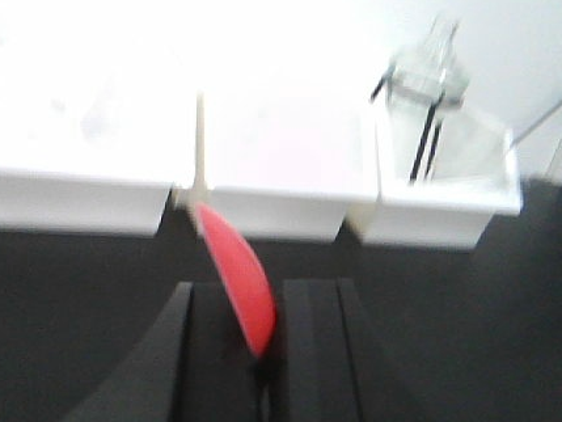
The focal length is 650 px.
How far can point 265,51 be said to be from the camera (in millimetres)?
675

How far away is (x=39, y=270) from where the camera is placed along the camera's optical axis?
16.35 inches

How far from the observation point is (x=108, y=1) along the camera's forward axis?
0.60 metres

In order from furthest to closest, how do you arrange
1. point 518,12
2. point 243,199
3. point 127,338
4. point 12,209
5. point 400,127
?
1. point 518,12
2. point 400,127
3. point 243,199
4. point 12,209
5. point 127,338

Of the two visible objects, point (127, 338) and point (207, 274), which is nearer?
point (127, 338)

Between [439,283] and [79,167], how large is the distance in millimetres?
306

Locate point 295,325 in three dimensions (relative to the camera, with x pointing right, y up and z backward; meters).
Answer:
(0.002, -0.018, -0.102)

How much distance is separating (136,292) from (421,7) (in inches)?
19.19

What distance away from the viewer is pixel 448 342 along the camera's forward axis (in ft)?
1.55

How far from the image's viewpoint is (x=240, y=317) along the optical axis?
104mm

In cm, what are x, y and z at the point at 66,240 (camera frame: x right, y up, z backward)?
(-15.0, -2.0, -45.1)

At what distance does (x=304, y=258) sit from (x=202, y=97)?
15.3 cm

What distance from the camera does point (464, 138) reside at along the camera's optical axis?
2.127 feet

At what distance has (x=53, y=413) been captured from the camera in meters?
0.32

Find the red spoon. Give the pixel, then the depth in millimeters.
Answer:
[237,277], 105 millimeters

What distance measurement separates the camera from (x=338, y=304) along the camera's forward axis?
0.360 feet

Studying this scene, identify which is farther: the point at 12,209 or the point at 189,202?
the point at 189,202
